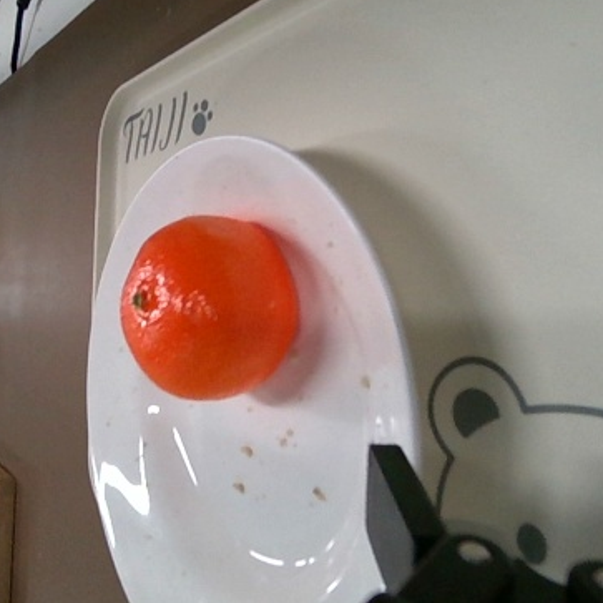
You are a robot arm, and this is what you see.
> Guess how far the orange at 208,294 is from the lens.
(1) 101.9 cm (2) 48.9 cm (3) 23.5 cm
3
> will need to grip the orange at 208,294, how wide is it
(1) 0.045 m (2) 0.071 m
2
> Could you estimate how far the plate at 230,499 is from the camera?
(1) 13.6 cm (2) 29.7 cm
2
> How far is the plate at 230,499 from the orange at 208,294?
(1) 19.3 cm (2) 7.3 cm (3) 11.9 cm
3
